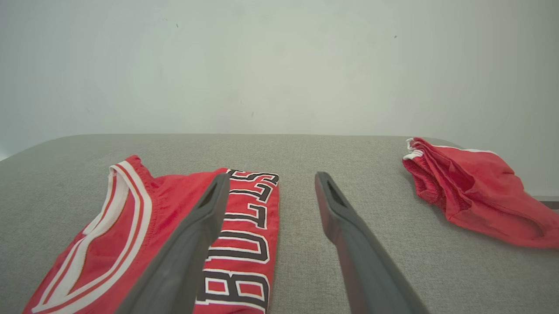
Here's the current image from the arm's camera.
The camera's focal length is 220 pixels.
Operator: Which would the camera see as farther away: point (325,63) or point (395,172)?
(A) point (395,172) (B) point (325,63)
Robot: (B) point (325,63)
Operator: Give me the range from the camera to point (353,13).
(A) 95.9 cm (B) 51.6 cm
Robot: (B) 51.6 cm
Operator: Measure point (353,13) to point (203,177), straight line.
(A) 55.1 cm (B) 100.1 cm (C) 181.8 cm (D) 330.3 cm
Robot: (A) 55.1 cm
